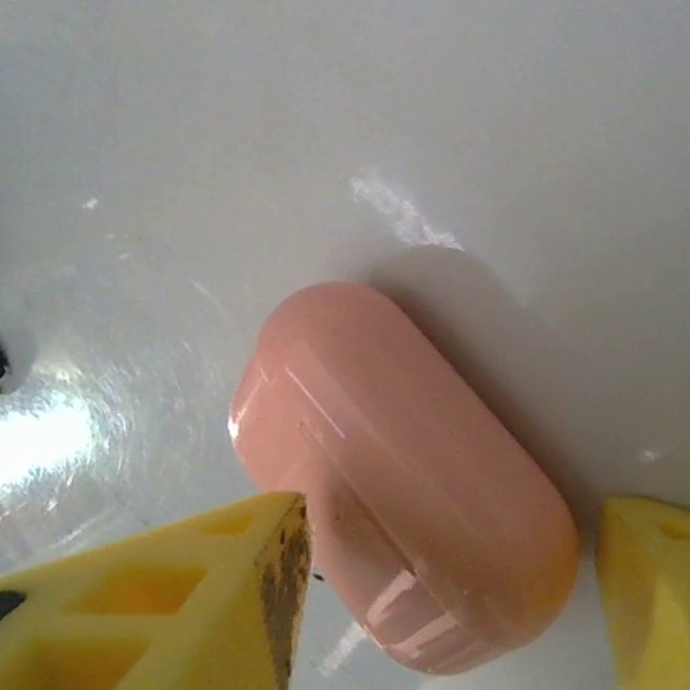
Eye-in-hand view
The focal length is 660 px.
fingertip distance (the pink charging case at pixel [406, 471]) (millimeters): 16
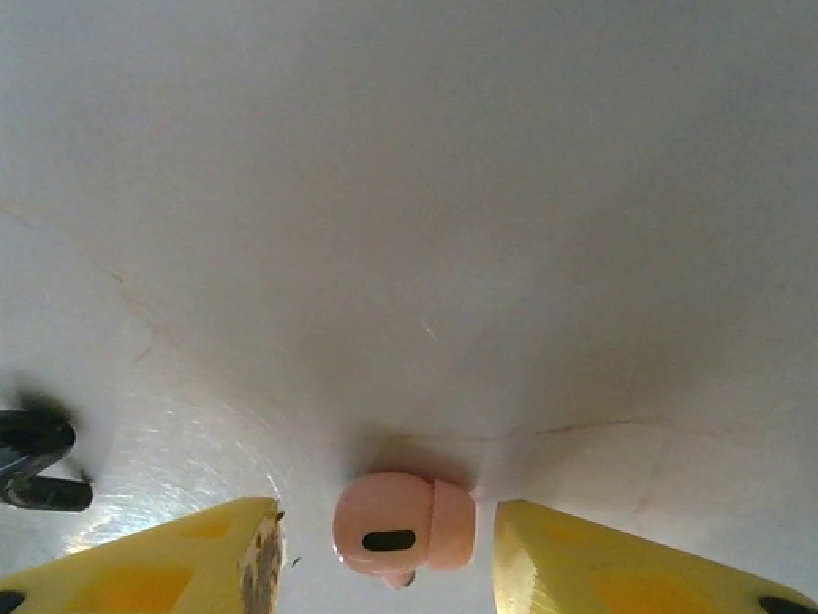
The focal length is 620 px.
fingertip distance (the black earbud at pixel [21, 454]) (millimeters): 64
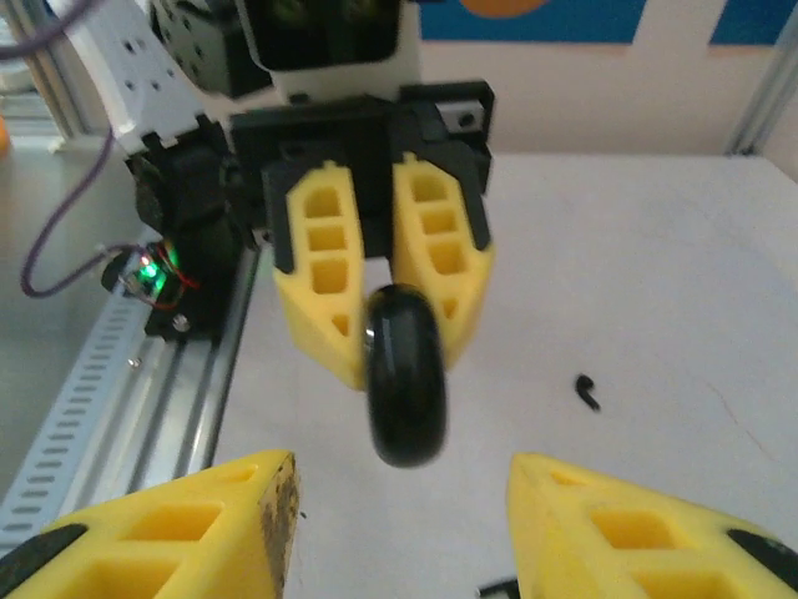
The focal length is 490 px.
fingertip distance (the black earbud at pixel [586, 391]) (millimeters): 354
